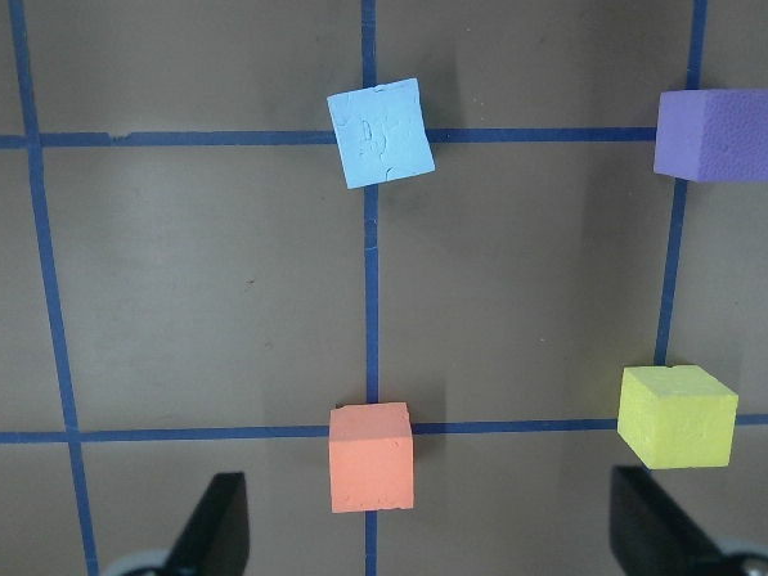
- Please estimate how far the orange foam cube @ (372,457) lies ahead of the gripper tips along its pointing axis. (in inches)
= 10.5
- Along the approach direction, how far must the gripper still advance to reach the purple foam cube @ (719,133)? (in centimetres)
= 24.1
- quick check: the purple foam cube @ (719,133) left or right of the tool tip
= right
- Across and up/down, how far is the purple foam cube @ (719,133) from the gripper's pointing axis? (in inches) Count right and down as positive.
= 8.3, -4.9
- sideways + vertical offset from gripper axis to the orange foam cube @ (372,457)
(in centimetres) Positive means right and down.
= -1.9, 10.6
